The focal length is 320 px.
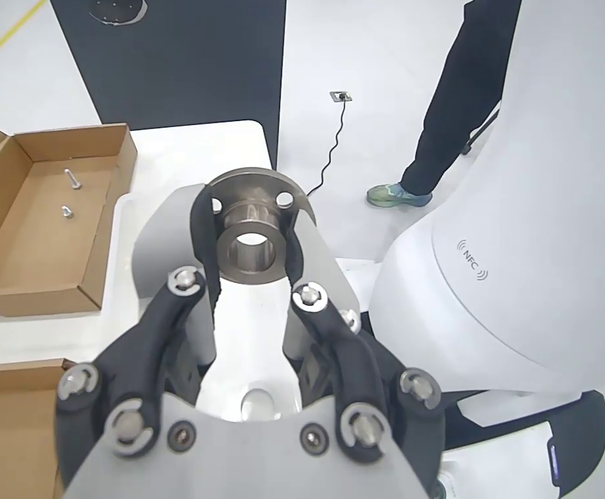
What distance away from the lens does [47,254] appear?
16.05 inches

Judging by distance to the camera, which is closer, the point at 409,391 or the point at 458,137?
the point at 409,391

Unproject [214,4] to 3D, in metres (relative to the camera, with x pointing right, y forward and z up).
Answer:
(-0.266, 0.873, 0.772)

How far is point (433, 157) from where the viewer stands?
4.118 ft

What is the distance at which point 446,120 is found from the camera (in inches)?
42.87

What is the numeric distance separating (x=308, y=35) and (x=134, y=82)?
6.699 ft

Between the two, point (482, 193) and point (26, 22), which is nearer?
point (482, 193)

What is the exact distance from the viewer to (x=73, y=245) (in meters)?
0.42

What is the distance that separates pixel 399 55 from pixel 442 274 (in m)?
2.67

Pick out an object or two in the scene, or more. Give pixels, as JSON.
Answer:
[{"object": "flanged hub", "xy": [249, 236]}]

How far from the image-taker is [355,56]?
236.1 cm

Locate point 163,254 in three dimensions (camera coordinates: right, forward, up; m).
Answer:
(-0.042, 0.092, -0.002)

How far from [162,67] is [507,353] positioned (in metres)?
1.21

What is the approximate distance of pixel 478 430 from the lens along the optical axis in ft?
2.31

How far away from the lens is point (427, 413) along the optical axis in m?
0.08

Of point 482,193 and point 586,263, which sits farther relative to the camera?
point 482,193

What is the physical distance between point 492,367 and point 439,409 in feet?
0.90

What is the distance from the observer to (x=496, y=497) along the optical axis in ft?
2.16
